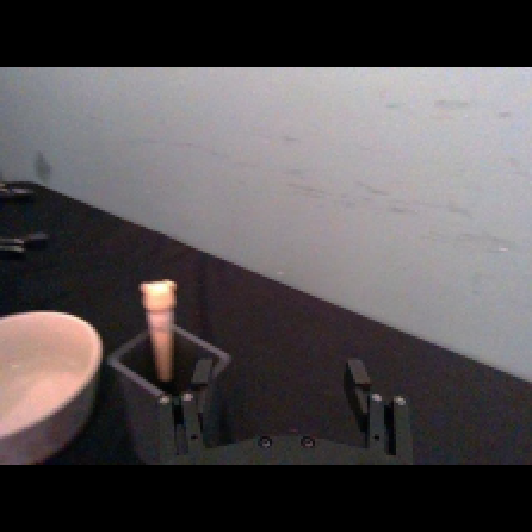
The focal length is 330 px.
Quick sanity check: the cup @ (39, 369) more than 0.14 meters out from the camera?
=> Yes.
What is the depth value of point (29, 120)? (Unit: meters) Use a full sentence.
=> The distance between the lens and point (29, 120) is 0.696 meters.
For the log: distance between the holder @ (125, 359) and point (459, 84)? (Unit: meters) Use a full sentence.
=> Between the holder @ (125, 359) and point (459, 84), the distance is 0.393 meters.
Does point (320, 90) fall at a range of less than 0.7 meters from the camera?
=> Yes.
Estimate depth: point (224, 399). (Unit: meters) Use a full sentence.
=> From the lens, point (224, 399) is about 0.339 meters away.
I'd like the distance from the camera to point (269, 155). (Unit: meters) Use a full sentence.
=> From where the picture was taken, point (269, 155) is about 0.455 meters away.
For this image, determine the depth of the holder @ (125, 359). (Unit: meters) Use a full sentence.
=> The picture puts the holder @ (125, 359) at a depth of 0.224 meters.
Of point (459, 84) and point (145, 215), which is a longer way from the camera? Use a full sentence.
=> Of point (459, 84) and point (145, 215), the one farther from the camera is point (145, 215).
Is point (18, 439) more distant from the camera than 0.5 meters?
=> No.
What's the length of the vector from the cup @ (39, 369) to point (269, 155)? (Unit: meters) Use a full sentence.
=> The real-world distance between the cup @ (39, 369) and point (269, 155) is approximately 0.372 meters.
